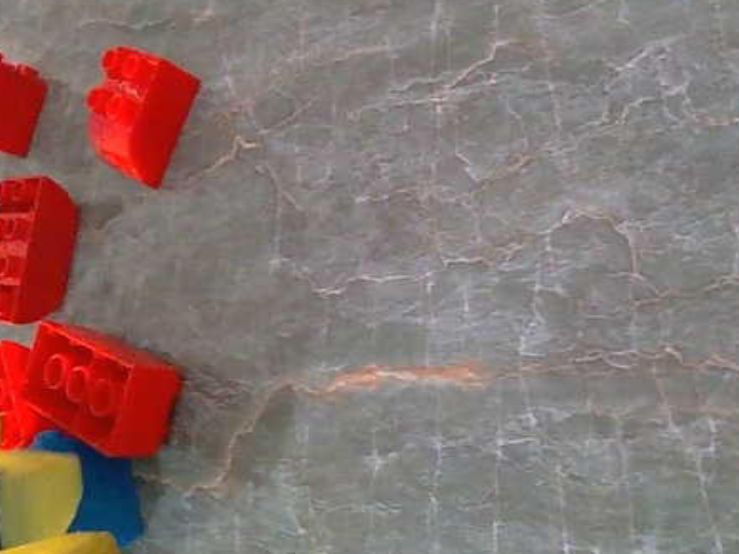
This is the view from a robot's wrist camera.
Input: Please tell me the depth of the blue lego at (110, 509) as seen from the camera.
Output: It's 22.8 cm away.
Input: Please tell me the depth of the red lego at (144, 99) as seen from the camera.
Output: It's 24.4 cm away.
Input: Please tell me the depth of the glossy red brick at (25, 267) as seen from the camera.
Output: It's 26.9 cm away.
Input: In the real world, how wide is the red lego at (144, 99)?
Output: 3.5 cm or so.
